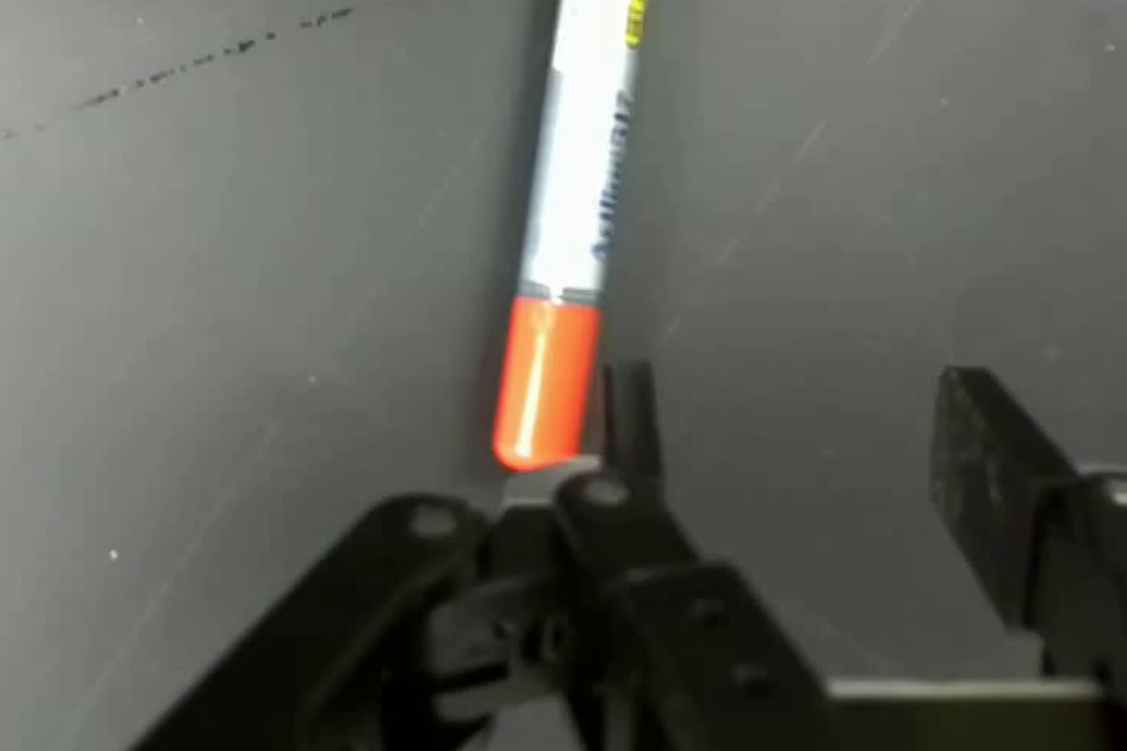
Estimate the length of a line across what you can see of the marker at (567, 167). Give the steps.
Physical size: about 1.8 cm
Edges: (531, 162), (617, 174)
Size in pixels = sqrt((617 - 531)^2 + (174 - 162)^2) = 87 px
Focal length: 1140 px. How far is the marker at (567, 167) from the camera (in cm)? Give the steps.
Distance from the camera = focal length * physical size / size in pixels = 1140 * 1.8 / 87 = 23.6 cm
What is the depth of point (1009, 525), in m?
0.14
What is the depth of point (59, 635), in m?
0.23
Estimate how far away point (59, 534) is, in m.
0.23
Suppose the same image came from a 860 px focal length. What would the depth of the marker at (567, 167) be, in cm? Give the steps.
Distance from the camera = focal length * physical size / size in pixels = 860 * 1.8 / 87 = 17.8 cm
